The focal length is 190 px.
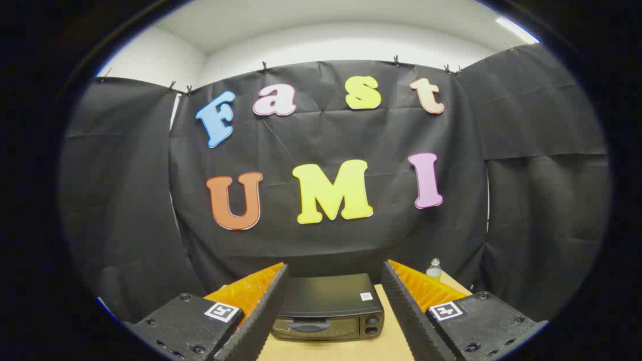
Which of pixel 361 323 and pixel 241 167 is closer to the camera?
pixel 361 323

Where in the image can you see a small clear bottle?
(434, 268)

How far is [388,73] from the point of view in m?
0.961

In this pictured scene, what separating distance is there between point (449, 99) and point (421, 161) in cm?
57.7

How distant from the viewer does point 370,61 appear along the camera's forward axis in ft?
3.169

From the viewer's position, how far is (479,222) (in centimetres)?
81.8

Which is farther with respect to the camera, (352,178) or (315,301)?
(352,178)

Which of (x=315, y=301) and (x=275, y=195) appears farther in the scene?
(x=275, y=195)

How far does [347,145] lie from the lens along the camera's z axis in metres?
0.916

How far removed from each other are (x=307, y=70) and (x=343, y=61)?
239 mm

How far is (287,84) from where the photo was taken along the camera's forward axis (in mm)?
954

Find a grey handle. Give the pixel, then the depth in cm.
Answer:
(304, 326), 32.7 cm

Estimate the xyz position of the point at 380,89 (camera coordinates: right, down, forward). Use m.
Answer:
(0.329, -0.615, 0.946)

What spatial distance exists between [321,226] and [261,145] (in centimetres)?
53.9

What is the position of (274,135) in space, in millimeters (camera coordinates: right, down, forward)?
(-239, -261, 921)

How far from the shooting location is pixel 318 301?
1.323 feet

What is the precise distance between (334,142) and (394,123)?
351 millimetres

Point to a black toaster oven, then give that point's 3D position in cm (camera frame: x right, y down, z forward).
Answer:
(327, 306), at (0.9, 36.1, 37.9)

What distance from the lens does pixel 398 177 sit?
0.880 metres

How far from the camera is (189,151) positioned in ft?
2.941
